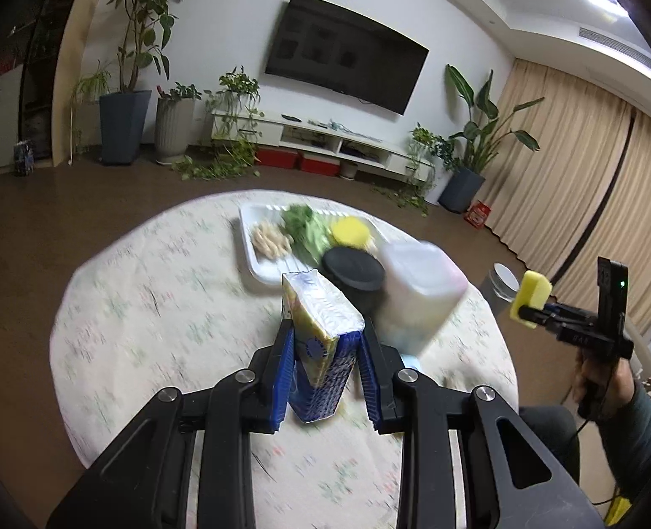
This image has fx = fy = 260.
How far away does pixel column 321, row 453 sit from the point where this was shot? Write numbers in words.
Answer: Nineteen centimetres
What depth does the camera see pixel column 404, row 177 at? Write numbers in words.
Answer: Two hundred twenty-seven centimetres
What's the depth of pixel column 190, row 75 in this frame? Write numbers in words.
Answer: One hundred thirty-three centimetres
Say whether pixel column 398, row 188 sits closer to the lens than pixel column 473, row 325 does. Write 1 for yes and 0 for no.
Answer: 0
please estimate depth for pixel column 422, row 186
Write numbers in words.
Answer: Two hundred thirty-seven centimetres
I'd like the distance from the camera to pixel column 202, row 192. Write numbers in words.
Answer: One hundred thirty-six centimetres
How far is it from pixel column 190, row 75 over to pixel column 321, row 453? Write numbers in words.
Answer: Two hundred fifteen centimetres
